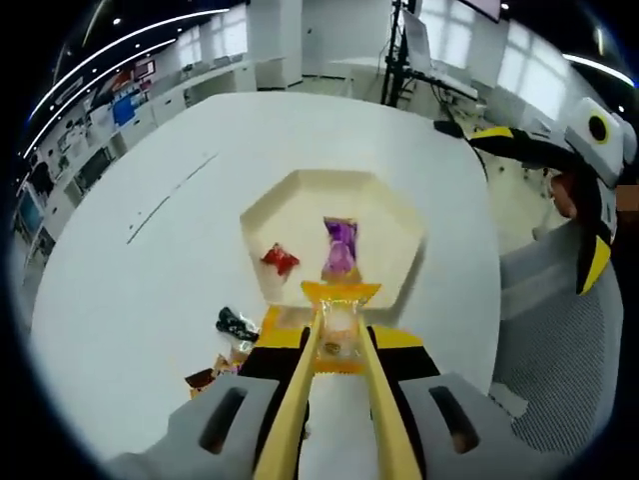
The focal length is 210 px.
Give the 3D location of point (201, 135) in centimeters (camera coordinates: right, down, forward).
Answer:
(-38.6, -29.3, 46.8)

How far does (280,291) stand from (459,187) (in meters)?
0.36

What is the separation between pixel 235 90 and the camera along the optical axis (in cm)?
207.7

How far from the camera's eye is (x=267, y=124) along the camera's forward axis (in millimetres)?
475

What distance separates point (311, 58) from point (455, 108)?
10.168 feet

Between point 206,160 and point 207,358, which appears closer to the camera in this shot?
point 207,358

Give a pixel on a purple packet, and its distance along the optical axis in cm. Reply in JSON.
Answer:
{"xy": [339, 248], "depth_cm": 22.4}

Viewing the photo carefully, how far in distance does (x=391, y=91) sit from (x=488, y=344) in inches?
37.17

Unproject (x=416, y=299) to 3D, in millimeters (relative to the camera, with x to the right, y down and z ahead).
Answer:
(92, 70, 217)

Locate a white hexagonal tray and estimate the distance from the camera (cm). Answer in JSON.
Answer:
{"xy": [262, 222], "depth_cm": 26.2}

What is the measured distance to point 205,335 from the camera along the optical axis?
0.18 m

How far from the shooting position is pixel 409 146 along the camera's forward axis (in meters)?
0.42

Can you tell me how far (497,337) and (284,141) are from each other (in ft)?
1.67

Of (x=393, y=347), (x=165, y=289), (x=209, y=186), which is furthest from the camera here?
(x=209, y=186)

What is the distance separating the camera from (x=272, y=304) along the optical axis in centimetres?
17.6

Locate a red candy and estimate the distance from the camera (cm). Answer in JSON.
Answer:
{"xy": [280, 259], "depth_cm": 21.9}

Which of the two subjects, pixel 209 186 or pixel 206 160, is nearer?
pixel 209 186

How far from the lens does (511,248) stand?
1.19 metres

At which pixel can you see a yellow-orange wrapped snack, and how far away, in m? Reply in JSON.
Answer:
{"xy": [340, 328], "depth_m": 0.119}

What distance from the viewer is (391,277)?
21.8cm

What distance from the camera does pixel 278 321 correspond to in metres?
0.18
